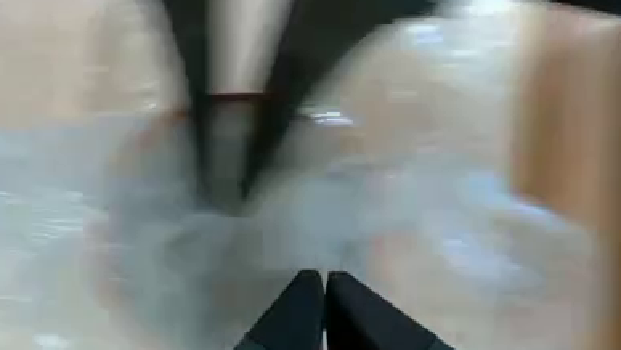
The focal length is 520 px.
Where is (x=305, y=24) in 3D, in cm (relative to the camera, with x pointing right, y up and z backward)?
(-0.1, 3.5, -12.6)

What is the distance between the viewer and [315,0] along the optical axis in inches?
4.82

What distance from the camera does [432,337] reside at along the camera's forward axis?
0.075 m

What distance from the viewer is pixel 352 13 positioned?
4.92 inches

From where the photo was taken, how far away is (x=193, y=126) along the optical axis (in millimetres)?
138

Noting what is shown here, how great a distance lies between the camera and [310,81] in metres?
0.135

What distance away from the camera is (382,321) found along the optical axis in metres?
0.079

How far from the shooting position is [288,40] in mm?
128

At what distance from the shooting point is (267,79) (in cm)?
13.5

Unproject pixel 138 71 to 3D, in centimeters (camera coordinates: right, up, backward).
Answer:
(-7.6, 4.6, -23.1)

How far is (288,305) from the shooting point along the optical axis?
0.084 metres
